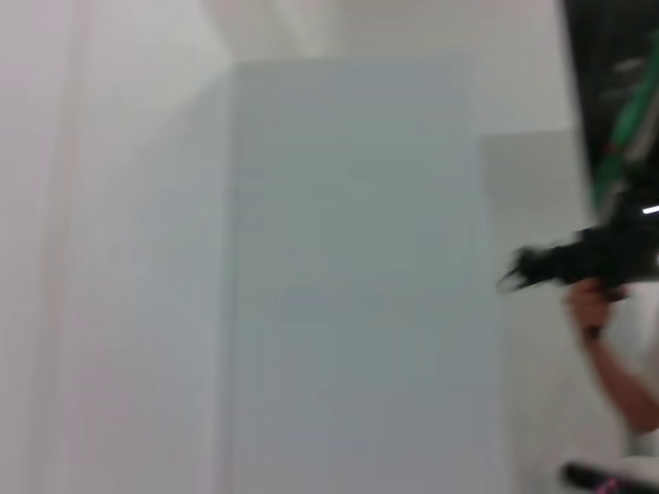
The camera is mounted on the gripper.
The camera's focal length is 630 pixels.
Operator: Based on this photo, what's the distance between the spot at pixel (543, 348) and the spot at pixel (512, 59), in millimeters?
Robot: 519 millimeters.
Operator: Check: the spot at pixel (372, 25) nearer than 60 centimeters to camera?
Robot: No.
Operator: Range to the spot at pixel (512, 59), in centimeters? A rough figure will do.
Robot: 111 centimeters.
